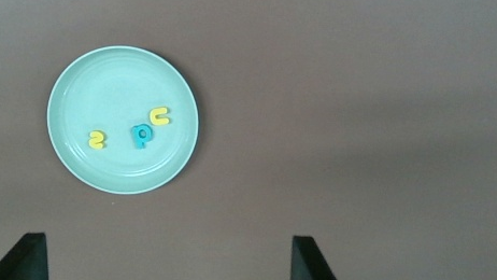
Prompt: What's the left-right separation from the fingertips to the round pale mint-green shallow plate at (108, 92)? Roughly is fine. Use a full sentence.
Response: The sideways correction needed to align the end effector with the round pale mint-green shallow plate at (108, 92) is 11 cm left.

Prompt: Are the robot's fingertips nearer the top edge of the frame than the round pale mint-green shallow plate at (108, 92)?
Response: No.

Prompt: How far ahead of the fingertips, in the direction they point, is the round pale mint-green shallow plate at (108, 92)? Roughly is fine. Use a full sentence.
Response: For the fingertips to be even with the round pale mint-green shallow plate at (108, 92), the arm must advance 40 cm.

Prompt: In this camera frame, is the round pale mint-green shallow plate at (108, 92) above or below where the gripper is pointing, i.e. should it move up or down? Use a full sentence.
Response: For pointing at the round pale mint-green shallow plate at (108, 92), the required shift in the wrist image is up.

